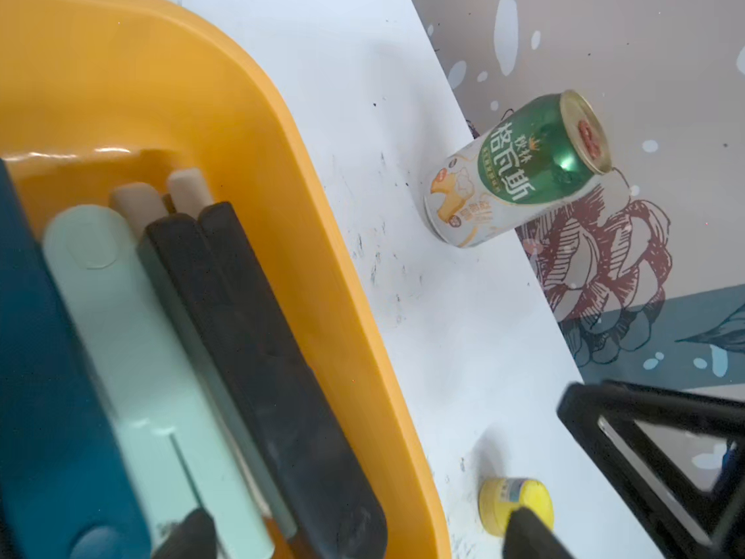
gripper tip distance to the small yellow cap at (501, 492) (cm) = 22
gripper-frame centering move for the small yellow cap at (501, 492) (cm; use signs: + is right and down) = (9, 15)
